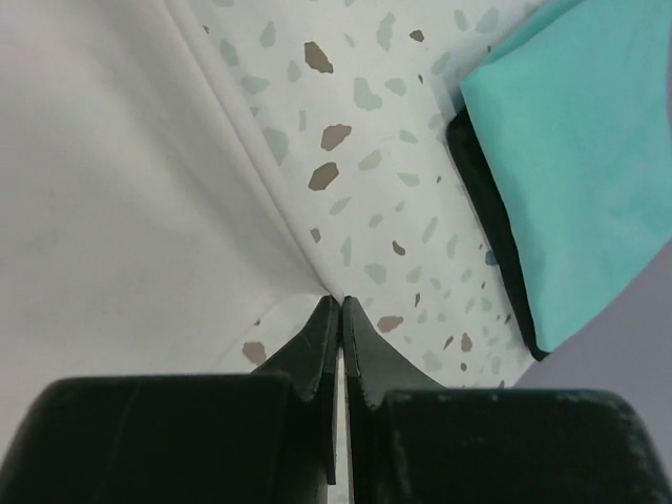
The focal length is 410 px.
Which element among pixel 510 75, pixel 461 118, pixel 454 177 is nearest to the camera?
pixel 510 75

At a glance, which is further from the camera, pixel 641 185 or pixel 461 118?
pixel 641 185

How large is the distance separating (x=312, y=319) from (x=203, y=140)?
0.118m

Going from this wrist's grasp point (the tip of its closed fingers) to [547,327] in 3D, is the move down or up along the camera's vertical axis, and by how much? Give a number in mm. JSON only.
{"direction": "down", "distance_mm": 37}

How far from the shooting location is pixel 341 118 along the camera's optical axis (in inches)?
8.99

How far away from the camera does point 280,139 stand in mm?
214

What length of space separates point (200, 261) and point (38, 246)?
67mm

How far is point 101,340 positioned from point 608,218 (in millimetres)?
355

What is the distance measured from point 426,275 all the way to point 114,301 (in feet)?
0.644

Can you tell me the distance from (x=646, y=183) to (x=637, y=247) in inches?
2.17

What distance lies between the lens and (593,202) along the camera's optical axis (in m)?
0.302

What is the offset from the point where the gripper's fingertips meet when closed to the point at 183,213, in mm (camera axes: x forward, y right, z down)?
(49, -76, -39)

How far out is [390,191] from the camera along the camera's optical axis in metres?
0.259

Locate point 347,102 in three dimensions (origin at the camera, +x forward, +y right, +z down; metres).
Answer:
(0.228, 0.001, -0.086)

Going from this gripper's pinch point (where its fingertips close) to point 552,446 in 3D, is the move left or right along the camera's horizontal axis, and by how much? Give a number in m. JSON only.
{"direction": "right", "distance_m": 0.017}

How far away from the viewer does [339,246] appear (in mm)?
251

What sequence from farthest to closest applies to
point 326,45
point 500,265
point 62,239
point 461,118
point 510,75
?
point 500,265, point 461,118, point 510,75, point 326,45, point 62,239

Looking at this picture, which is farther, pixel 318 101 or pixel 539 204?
pixel 539 204

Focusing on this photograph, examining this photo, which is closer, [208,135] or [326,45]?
[208,135]

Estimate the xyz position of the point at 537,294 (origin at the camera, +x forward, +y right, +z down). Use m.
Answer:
(0.313, 0.147, 0.027)

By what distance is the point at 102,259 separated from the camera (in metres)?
0.186

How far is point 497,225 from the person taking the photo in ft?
0.984

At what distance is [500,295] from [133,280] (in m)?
0.278

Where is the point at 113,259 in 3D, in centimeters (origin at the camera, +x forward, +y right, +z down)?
(18.8, -10.6, 0.1)

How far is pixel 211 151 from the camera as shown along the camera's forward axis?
195 millimetres

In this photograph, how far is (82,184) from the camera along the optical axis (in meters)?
0.174

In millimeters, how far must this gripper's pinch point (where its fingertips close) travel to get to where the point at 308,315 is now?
107
